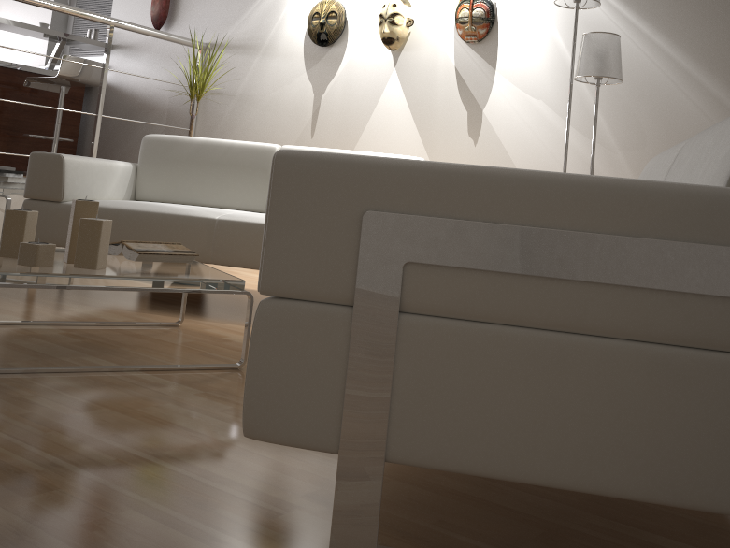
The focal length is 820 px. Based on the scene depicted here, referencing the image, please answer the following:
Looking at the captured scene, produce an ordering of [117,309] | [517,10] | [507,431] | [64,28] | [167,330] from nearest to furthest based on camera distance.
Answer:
[507,431], [167,330], [117,309], [517,10], [64,28]

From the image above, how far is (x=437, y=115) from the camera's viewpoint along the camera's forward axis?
4.54 meters

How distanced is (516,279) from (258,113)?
454cm

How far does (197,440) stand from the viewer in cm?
178

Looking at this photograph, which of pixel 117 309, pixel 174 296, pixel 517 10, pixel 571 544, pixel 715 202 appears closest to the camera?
pixel 715 202

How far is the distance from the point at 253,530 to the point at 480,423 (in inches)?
18.2

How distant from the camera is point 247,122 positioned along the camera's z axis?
5453 mm

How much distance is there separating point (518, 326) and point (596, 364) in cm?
11

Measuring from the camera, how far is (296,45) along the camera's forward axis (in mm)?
5183

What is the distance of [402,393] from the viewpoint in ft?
3.64

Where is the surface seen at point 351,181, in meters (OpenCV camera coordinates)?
(-0.02, -0.12, 1.11)

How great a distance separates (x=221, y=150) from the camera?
13.4 feet

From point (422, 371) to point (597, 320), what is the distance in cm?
23

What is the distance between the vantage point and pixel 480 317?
1085 millimetres

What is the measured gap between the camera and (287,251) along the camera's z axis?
1134mm

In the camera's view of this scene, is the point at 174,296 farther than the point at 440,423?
Yes

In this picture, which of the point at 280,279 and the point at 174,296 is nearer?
the point at 280,279

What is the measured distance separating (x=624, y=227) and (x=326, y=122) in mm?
4135

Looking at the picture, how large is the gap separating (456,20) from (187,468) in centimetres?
339

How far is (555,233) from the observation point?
105 cm

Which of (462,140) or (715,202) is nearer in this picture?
(715,202)

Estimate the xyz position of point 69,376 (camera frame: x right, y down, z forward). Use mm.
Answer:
(-746, 249, 2204)

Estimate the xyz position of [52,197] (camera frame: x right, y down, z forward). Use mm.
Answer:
(-1328, -327, 3557)
